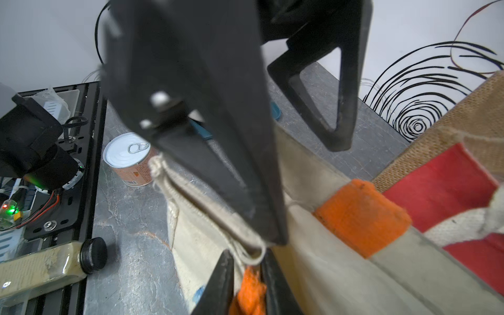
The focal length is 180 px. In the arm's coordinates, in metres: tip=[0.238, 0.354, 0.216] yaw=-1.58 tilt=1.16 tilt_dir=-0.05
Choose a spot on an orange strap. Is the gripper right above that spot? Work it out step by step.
Orange strap: at (361, 217)
Spot straight below the gripper: (248, 257)
Offset right in the picture: about 0.059 m
Offset up in the picture: about 0.015 m
Picture right, in the arm's axes = (cos(yaw), sin(yaw)) = (cos(-1.58), sin(-1.58)) = (-0.009, -1.000)
Picture up, in the arm's axes = (-sin(yaw), cos(yaw)) = (1.000, -0.009)
Move = offset right * picture right + offset up * picture up = 0.059 * (-0.009, -1.000) + 0.015 * (1.000, -0.009) = (0.014, -0.059) m
New position = tip + move = (0.238, 0.354) + (0.014, -0.059) = (0.252, 0.295) m
Length of the move = sqrt(0.014^2 + (-0.059)^2) = 0.061 m
Lined up (within 0.02 m)? 0.061 >= 0.02, so no
